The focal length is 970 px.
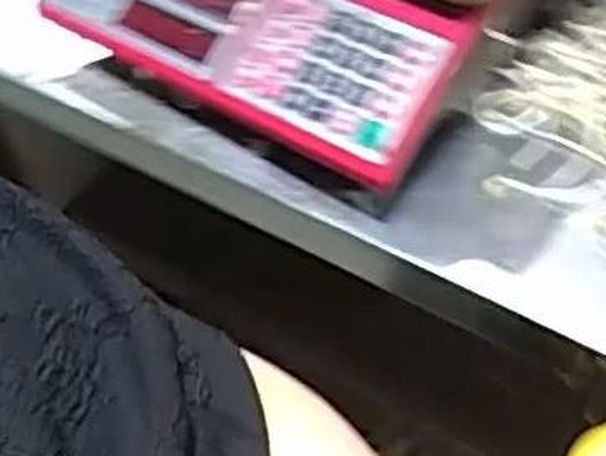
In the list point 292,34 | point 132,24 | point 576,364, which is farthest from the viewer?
point 132,24

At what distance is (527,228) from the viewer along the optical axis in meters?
0.525

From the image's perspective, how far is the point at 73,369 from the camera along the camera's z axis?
8.80 inches

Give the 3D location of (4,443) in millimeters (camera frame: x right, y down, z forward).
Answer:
(-59, 42, 204)

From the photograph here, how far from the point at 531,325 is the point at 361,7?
20.3 cm

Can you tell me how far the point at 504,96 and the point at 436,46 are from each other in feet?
0.287

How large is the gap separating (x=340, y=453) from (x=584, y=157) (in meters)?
0.336

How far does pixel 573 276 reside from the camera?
50.1 centimetres

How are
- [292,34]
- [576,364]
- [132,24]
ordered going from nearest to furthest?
1. [576,364]
2. [292,34]
3. [132,24]

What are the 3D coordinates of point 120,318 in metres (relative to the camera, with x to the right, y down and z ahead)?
(-0.042, 0.021, 0.235)

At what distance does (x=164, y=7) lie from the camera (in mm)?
616

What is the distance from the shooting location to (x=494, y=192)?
0.547 meters

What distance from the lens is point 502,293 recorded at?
50.6 cm

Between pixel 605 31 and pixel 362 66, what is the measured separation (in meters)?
0.188

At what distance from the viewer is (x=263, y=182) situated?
0.586 m

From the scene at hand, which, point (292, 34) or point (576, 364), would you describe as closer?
point (576, 364)

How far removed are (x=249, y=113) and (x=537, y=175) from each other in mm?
172

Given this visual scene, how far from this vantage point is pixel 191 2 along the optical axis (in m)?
0.604

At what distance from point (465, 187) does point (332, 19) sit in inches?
4.92

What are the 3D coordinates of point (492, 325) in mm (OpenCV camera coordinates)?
(101, 52, 517)

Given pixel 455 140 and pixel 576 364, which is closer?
pixel 576 364

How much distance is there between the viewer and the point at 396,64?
53.1 cm
